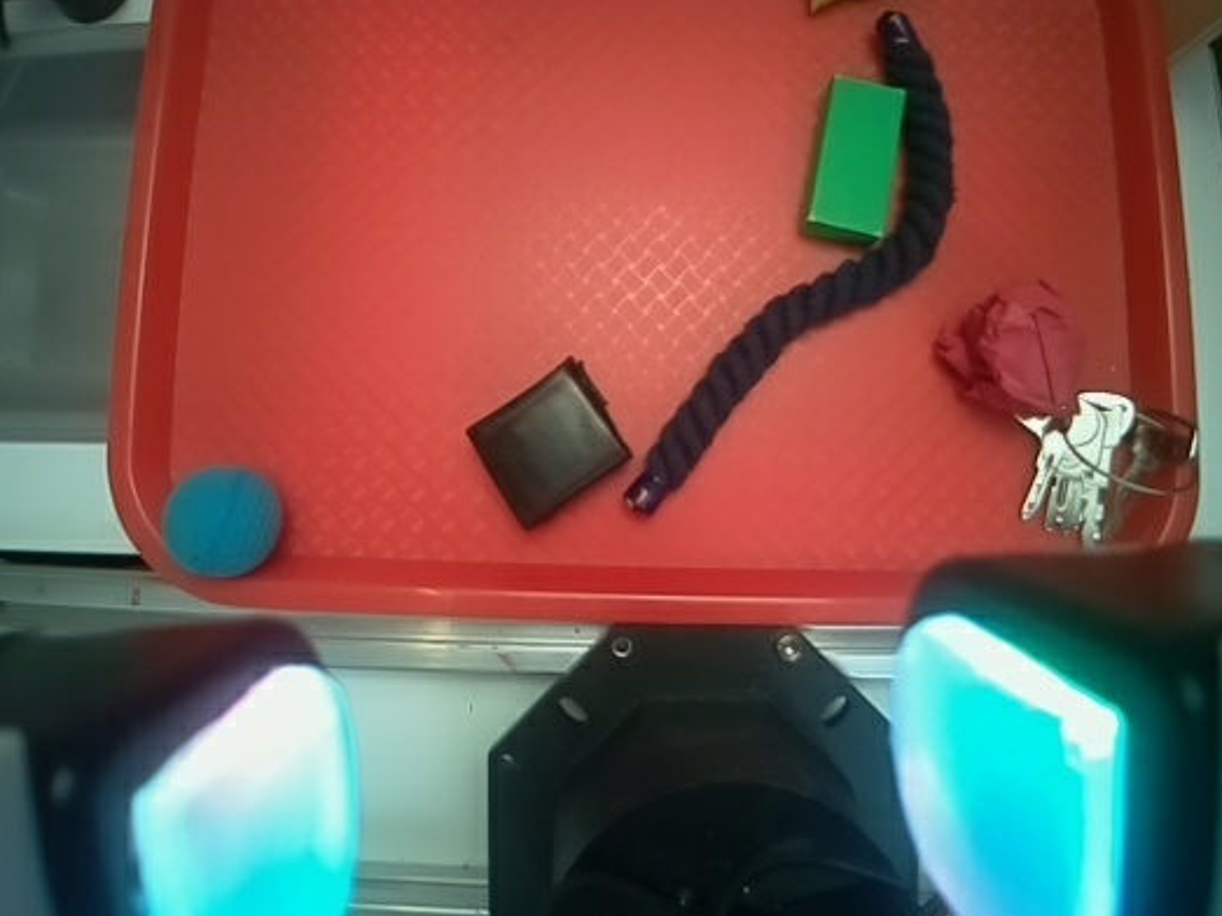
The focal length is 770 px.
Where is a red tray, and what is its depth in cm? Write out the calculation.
Pixel: (202, 181)
Endpoints: (127, 234), (1183, 248)
Size in the image = √((1183 − 127)² + (248 − 234)²) = 1056 px
Physical size ≈ 42.1 cm
Distance from the camera = focal length × physical size ÷ size in the image = 770 × 42.1 ÷ 1056 = 30.7 cm
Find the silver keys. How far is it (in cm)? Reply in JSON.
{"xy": [1080, 463], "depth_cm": 29.2}
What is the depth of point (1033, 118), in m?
0.312
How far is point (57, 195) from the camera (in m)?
0.325
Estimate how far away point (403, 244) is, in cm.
31.2
